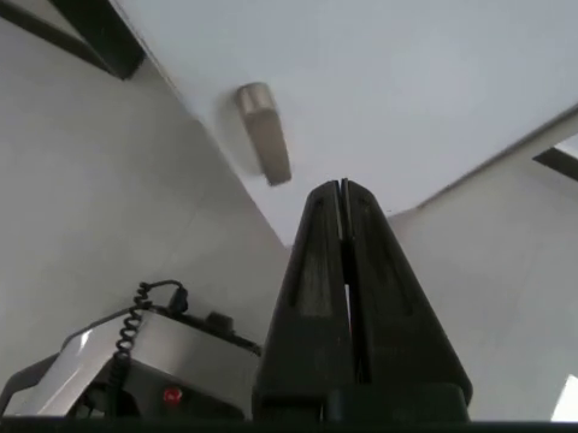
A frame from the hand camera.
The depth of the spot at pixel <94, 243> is 1.036 m.
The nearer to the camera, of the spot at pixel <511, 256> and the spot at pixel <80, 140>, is the spot at pixel <511, 256>.
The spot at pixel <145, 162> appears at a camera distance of 1.047 m.
